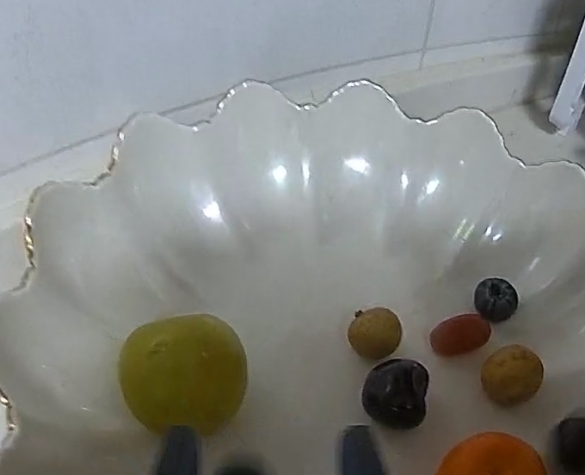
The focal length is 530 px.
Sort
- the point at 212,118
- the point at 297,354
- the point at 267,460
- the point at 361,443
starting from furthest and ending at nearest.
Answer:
the point at 212,118 > the point at 297,354 > the point at 267,460 > the point at 361,443

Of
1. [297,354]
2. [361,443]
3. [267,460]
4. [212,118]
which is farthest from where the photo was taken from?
[212,118]

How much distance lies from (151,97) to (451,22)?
22.1 centimetres

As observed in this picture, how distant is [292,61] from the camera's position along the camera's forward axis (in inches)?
11.56

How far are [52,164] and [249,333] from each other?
12.7cm

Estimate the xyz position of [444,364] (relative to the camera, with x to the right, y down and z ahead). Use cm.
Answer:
(7.0, 5.7, 23.1)

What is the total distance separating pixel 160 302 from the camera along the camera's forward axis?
23.6 cm

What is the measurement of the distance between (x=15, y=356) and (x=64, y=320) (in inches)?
1.26

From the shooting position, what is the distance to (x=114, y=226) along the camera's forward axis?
8.92 inches

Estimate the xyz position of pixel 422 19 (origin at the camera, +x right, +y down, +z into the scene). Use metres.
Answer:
(0.088, -0.149, 0.330)

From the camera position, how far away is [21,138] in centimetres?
22.3

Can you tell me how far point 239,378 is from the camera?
0.626 ft

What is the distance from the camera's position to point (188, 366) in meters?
0.176

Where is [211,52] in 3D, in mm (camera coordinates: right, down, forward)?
(-40, -95, 259)

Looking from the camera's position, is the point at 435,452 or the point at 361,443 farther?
the point at 435,452

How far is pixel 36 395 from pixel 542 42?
0.481 metres

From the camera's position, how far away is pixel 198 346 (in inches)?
7.07

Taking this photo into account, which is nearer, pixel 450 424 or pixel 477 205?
pixel 450 424

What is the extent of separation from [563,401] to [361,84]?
0.191 meters

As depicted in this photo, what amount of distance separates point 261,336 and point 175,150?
9.8 centimetres

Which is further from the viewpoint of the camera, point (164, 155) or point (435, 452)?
point (164, 155)

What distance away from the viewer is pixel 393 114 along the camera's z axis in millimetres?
280

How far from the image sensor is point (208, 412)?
0.597 ft
